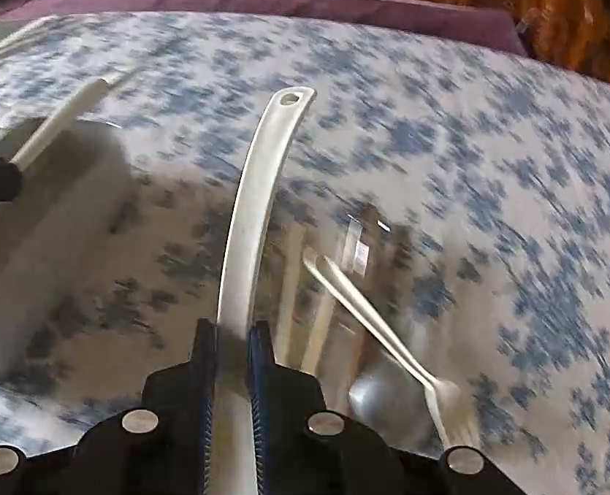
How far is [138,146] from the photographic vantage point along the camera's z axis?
38.4 cm

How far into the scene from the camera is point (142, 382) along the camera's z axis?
23.3 cm

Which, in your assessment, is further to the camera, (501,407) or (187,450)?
(501,407)

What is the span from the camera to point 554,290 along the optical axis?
287 millimetres

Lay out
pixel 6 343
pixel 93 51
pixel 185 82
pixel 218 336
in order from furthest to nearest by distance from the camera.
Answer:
pixel 93 51, pixel 185 82, pixel 6 343, pixel 218 336

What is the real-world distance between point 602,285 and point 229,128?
0.349 meters

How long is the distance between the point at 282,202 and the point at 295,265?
62mm

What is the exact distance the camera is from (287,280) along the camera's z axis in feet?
0.939

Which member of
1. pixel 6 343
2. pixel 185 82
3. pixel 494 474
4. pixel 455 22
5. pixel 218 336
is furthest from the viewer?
pixel 455 22

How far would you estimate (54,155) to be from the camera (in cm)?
34.4

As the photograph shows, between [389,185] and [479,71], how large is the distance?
0.286 m

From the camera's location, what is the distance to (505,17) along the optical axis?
38.44 inches

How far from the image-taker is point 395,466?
7.2cm

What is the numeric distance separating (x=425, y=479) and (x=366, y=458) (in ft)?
0.045

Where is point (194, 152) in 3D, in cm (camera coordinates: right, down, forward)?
(-9.5, -8.3, 37.8)

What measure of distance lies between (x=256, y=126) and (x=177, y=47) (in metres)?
0.235

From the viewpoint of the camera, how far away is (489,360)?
251mm

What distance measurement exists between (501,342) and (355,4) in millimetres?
978

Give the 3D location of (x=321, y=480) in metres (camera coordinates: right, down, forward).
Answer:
(0.004, 0.041, 0.073)

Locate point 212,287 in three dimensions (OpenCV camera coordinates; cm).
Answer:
(-5.8, 2.6, 28.1)

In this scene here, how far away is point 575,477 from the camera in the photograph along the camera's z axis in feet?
0.648

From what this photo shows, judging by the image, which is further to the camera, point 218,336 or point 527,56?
point 527,56

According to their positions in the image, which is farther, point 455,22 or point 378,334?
point 455,22
